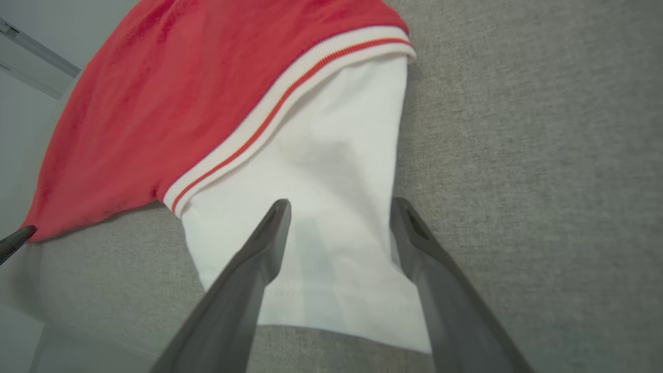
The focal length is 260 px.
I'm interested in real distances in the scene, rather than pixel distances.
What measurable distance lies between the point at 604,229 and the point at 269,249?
0.10 m

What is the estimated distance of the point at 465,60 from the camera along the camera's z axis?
105mm

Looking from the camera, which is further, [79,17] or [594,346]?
[79,17]

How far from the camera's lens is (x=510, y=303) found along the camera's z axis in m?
0.08

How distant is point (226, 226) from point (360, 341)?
78 mm

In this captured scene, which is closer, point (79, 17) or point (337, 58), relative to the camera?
point (337, 58)

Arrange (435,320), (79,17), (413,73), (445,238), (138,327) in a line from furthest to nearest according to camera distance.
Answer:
(79,17), (138,327), (413,73), (445,238), (435,320)

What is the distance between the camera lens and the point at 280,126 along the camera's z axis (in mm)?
126

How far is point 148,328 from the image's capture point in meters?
0.16

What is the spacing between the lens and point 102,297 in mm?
184

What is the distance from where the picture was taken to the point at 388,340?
0.09m

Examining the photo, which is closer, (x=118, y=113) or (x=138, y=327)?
(x=138, y=327)

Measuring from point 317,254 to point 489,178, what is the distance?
0.236 ft

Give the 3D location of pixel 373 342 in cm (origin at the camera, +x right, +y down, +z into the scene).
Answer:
(1.6, 6.0, 9.7)

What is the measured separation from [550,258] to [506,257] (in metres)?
0.01

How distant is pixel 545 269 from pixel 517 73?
0.231ft

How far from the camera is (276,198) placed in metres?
0.12

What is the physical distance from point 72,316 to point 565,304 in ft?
1.06

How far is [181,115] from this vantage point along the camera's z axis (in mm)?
177

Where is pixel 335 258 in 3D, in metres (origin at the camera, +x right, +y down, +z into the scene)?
(0.002, 0.030, 0.105)

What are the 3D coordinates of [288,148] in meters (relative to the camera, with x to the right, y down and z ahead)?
(-0.020, -0.018, 0.121)

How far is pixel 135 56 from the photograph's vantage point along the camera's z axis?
0.23 m

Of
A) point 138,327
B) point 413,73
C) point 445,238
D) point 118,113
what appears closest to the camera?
point 445,238
